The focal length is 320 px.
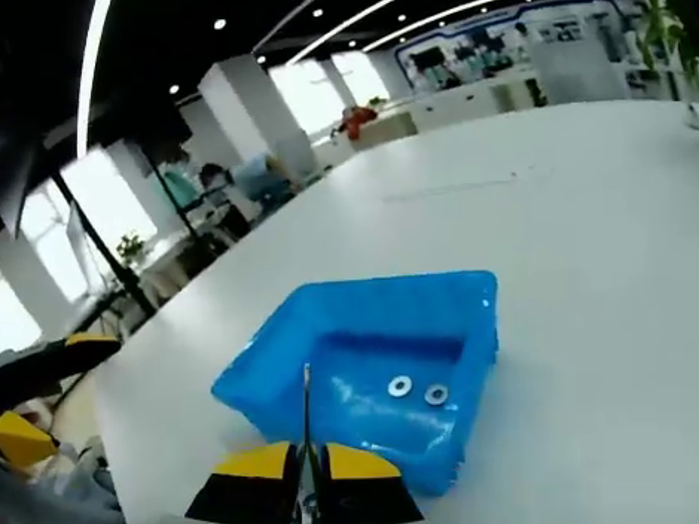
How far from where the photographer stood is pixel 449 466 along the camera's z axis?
111mm

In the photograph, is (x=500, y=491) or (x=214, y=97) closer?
(x=500, y=491)

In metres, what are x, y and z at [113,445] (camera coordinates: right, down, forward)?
(-0.283, 0.222, 0.253)

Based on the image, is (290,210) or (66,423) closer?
(290,210)

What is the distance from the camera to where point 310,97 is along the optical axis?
4965 mm

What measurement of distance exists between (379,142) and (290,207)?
7.627 feet

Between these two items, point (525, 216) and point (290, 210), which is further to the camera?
point (290, 210)

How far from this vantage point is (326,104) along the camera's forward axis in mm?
5207

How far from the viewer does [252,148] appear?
3768mm

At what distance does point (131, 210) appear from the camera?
341.5cm

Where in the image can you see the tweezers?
[307, 419]

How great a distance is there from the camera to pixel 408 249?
362 mm

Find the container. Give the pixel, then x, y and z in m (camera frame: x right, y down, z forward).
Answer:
[272,372], at (-0.059, 0.087, 0.231)

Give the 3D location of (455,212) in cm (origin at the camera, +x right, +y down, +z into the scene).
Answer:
(13.9, -6.6, 38.9)

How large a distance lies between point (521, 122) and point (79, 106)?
10.696 ft

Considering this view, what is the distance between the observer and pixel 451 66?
14.584 ft

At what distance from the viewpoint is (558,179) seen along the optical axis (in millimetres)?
341

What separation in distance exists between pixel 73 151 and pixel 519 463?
4.770 m

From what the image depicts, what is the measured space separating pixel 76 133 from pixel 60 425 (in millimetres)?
3488
